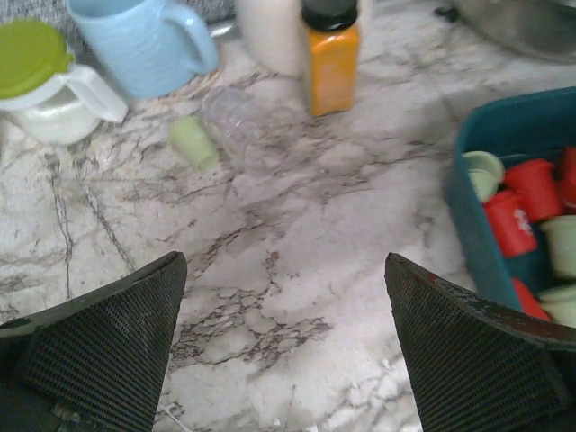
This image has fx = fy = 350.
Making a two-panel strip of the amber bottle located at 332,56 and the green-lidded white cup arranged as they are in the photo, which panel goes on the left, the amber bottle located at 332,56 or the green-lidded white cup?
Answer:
the green-lidded white cup
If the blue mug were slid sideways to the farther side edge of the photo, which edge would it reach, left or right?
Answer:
right
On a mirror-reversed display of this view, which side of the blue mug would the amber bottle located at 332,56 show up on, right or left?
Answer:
left
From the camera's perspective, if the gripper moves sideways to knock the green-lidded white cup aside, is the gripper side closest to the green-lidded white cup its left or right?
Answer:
left
